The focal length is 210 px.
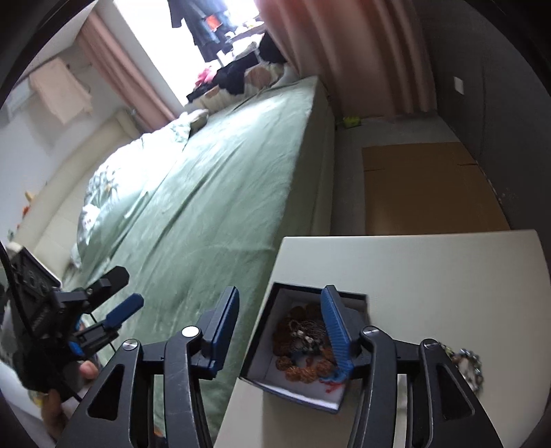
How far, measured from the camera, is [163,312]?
341 mm

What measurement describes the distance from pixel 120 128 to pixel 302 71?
176.5 cm

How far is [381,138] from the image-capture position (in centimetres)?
106.6

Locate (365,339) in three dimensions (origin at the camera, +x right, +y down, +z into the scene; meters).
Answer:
(0.034, 0.040, 0.071)

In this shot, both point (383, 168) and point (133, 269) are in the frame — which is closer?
point (133, 269)

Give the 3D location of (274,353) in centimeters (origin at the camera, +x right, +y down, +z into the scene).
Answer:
(-0.4, 12.7, 20.8)

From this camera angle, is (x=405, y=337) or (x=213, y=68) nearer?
(x=405, y=337)

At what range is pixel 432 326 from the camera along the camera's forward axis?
0.543 ft

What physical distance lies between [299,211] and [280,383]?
0.347m

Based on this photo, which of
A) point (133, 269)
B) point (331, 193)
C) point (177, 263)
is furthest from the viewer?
point (331, 193)

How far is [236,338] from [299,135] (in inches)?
21.11

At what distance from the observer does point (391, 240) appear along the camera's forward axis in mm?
249

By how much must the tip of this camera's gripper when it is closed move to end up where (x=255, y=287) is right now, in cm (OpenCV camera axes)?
(-3.4, 3.7, 17.3)

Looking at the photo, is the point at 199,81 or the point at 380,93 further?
the point at 199,81

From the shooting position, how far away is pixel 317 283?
260 mm

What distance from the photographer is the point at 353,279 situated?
243 millimetres

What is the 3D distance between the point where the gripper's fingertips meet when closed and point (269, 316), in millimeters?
92

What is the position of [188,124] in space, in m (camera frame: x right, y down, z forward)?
(-0.615, -0.780, 1.229)

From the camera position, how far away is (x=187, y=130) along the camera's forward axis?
1.214 meters

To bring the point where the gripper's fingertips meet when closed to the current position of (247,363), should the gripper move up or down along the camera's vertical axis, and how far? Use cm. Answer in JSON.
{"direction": "down", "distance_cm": 8.6}

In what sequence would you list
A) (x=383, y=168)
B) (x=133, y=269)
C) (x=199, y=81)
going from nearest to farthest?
(x=133, y=269) < (x=383, y=168) < (x=199, y=81)

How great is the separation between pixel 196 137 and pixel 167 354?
4.415ft

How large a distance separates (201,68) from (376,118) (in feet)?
5.380

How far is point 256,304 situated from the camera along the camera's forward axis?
290mm

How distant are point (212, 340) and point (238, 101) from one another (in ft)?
5.370

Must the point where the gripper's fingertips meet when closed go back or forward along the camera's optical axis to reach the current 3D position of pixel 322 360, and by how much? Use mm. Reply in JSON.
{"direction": "forward", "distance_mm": 46}

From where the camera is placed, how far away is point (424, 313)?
0.179 metres
